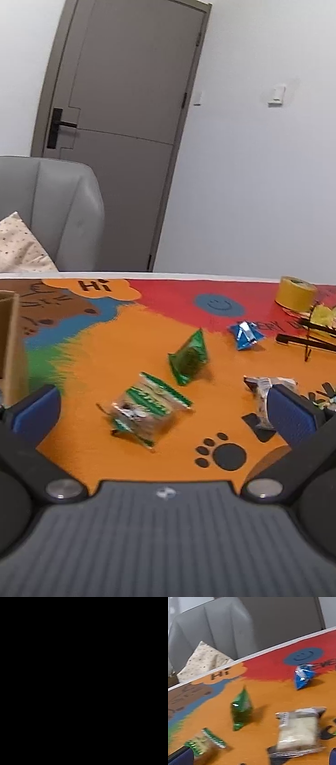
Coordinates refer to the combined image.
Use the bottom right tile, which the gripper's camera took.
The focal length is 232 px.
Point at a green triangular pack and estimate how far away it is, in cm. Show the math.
Position in the image: (242, 708)
Opposite edges: (230, 710), (252, 707)
Size in the image = sqrt((252 - 230)^2 + (710 - 707)^2) = 22 px
True size: about 3.5 cm
Distance from the camera = focal length * true size / size in the image = 232 * 3.5 / 22 = 36.9 cm
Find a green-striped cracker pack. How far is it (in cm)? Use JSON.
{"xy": [205, 745], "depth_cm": 32.2}
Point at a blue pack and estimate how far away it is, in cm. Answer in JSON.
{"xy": [303, 674], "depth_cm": 40.0}
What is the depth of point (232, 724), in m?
0.386
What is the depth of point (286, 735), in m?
0.283
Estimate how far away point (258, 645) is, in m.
1.050
